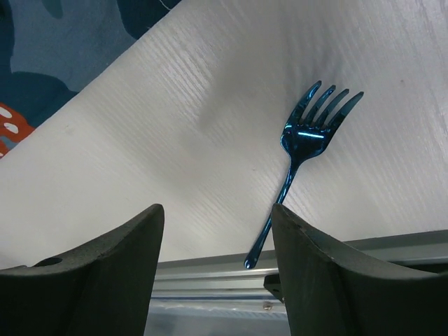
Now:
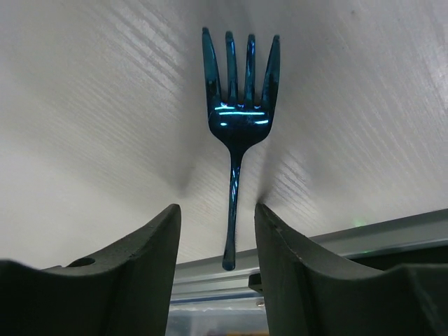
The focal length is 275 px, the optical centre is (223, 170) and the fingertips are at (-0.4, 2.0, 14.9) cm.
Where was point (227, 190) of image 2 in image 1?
[275, 193]
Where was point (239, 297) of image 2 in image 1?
[247, 299]
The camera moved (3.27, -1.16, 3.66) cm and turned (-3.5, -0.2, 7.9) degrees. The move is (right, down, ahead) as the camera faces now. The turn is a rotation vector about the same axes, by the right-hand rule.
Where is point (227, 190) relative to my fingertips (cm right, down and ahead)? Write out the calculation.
Match in image 1: (275, 193)
Lens distortion: small
With the camera's turn undone = (275, 193) rotated by (3.5, 0.2, -7.9) degrees = (277, 169)
Disparity in x = 277 − 227 = 50 px
Pixels from centre = 277 − 223 = 54 px
Depth = (focal length × move right − pixels from centre × move ahead) / disparity = (275 × 3.27 − 54 × 3.66) / 50 = (899.25 − 197.64) / 50 = 701.61 / 50 = 14.0 cm
Right of the camera = (x − centre x) × depth / focal length = (227 − 223) × 14.0 / 275 = 0.2 cm
Down from the camera = (y − centre y) × depth / focal length = (190 − 170) × 14.0 / 275 = 1.0 cm
Offset = (right, down, depth) − fingertips = (0.2, 1.0, 14.0) − (-0.4, 2.0, 14.9) = (0.6, -1.0, -0.9) cm
Would the fingertips close on that exact spot? maybe
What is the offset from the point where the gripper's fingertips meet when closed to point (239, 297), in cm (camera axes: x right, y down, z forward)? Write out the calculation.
Match in image 1: (247, 299)
Lens distortion: small
With the camera's turn undone = (247, 299) rotated by (3.5, 0.2, -7.9) degrees = (263, 275)
Disparity in x = 263 − 239 = 24 px
Pixels from centre = 263 − 223 = 40 px
Depth = (focal length × move right − pixels from centre × move ahead) / disparity = (275 × 3.27 − 40 × 3.66) / 24 = (899.25 − 146.4) / 24 = 752.85 / 24 = 31.4 cm
Right of the camera ≈ 1.8 cm
Down from the camera ≈ 14.7 cm
Offset = (right, down, depth) − fingertips = (1.8, 14.7, 31.4) − (-0.4, 2.0, 14.9) = (2.2, 12.7, 16.5) cm
Would the fingertips close on that exact spot? no
